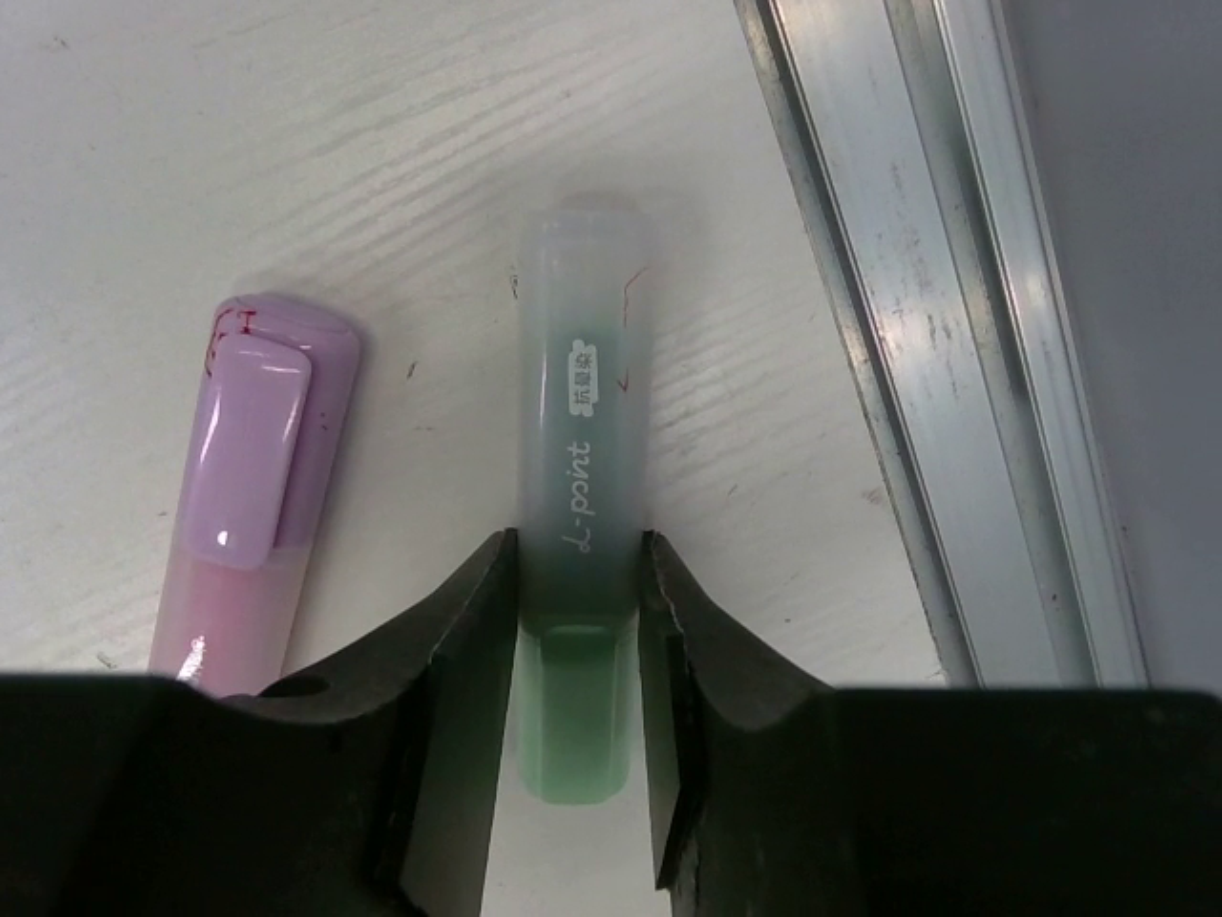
[request] A person faces the camera. To push the pink highlighter near x=281, y=358 toward the green highlighter near x=583, y=256, which way should they slide it, their left or right?
a: left b: right
[reply] a: left
[request] If the image were spun half a turn in its own plane, would the green highlighter near x=583, y=256 lie to the right or left of the pink highlighter near x=281, y=358?
a: left b: right
[reply] a: left
